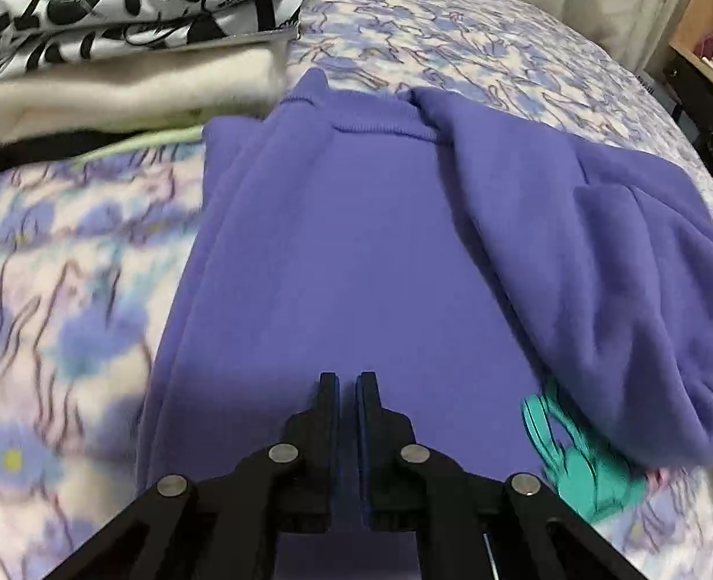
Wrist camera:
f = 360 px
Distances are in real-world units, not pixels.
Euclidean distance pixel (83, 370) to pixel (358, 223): 15 cm
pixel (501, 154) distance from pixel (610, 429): 15 cm
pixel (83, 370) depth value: 13 cm
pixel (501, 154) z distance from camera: 18 cm
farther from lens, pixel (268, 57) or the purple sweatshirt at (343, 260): pixel (268, 57)
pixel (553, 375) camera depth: 14 cm
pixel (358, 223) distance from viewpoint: 17 cm
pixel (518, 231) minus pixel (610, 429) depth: 4 cm
